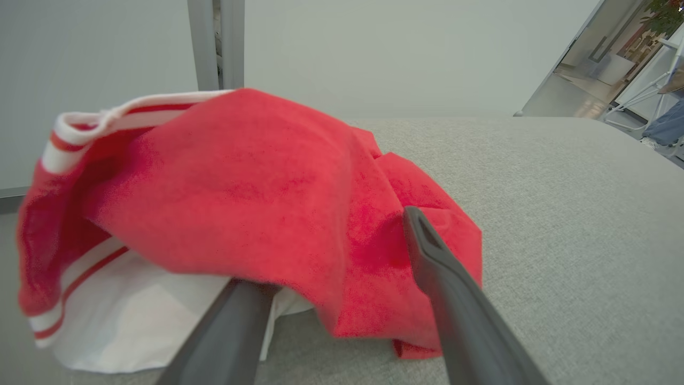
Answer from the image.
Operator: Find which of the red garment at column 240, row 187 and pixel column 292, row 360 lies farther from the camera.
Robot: pixel column 292, row 360
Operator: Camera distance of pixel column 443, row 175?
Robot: 0.258 m
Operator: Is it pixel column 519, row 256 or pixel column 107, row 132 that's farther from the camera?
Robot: pixel column 519, row 256
